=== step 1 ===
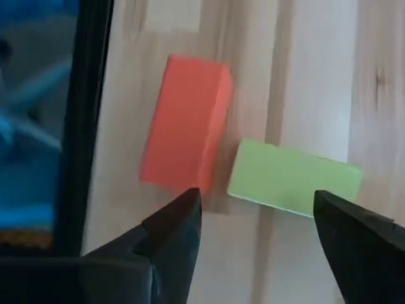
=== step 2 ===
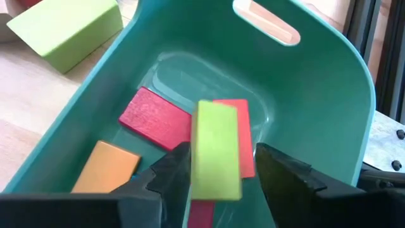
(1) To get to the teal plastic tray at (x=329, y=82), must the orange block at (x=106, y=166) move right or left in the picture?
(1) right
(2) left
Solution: (1) right
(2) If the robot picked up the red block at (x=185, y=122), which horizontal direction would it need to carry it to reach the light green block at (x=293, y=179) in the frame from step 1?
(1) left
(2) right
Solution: (2) right
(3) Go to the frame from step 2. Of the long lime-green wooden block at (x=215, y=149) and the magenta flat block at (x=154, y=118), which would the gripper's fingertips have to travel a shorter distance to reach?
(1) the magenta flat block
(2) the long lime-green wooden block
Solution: (2) the long lime-green wooden block
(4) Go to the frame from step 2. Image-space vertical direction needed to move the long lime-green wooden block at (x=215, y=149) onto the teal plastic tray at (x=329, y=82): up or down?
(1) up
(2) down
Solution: (1) up
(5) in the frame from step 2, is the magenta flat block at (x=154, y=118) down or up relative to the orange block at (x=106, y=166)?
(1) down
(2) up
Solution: (2) up
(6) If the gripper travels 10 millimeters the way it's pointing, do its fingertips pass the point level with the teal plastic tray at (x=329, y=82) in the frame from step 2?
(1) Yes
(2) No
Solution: (2) No
